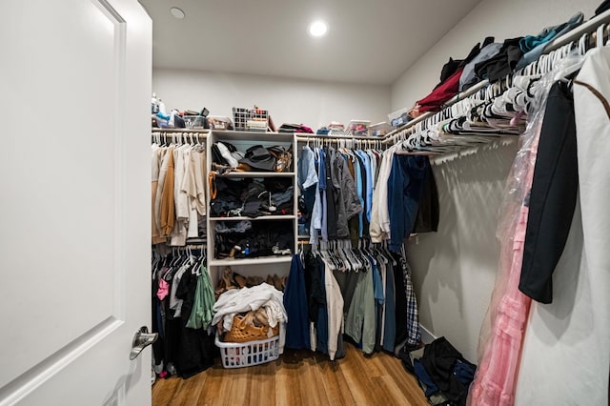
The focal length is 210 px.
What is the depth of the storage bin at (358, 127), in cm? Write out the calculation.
Endpoints: (347, 127), (369, 127)
Actual size ≈ 21.5 cm
Apparent size = 369 − 347 = 22 px
Distance from the camera = focal length × actual size / apparent size = 210 × 21.5 / 22 = 205.2 cm
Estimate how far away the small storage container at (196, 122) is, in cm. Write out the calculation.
Endpoints: (184, 121), (207, 121)
Actual size ≈ 20.3 cm
Apparent size = 207 − 184 = 23 px
Distance from the camera = focal length × actual size / apparent size = 210 × 20.3 / 23 = 185.3 cm
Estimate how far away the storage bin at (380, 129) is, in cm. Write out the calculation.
Endpoints: (368, 132), (391, 126)
Actual size ≈ 22.4 cm
Apparent size = √((391 − 368)² + (132 − 126)²) = 24 px
Distance from the camera = focal length × actual size / apparent size = 210 × 22.4 / 24 = 196.0 cm
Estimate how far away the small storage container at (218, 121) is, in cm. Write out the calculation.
Endpoints: (208, 122), (233, 123)
Actual size ≈ 21.8 cm
Apparent size = √((233 − 208)² + (123 − 122)²) = 25 px
Distance from the camera = focal length × actual size / apparent size = 210 × 21.8 / 25 = 183.1 cm
